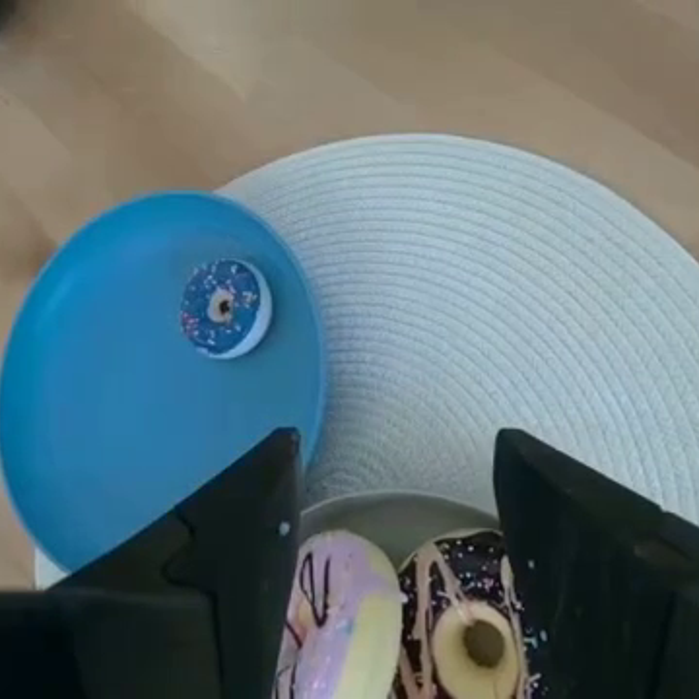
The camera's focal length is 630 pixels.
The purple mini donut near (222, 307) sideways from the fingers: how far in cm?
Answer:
7.8 centimetres left
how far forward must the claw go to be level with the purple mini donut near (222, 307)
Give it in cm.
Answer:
about 20.5 centimetres
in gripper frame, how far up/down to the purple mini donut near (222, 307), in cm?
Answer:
3.5 centimetres down
